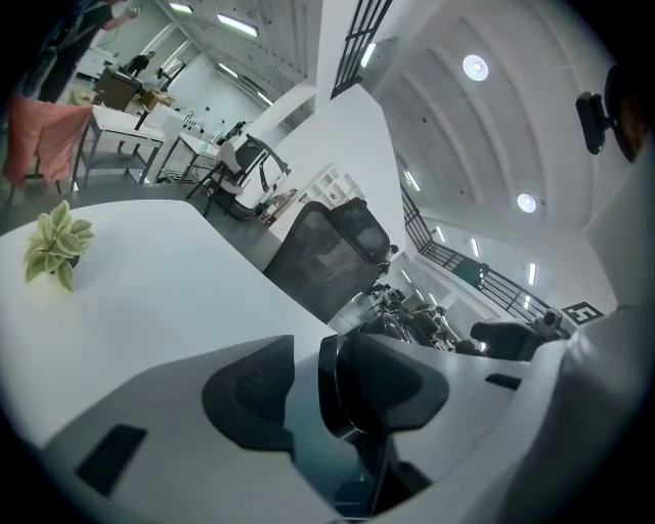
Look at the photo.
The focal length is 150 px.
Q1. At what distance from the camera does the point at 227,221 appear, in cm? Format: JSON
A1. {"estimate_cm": 191.9}

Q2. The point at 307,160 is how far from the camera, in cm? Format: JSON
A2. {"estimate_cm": 299.4}

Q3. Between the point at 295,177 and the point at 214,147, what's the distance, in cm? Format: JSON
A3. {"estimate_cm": 173.6}

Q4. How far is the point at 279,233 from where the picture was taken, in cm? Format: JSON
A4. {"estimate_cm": 311.2}

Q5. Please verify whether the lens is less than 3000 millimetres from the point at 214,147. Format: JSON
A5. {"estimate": true}

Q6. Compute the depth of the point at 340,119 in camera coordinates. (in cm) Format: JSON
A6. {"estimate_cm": 275.4}

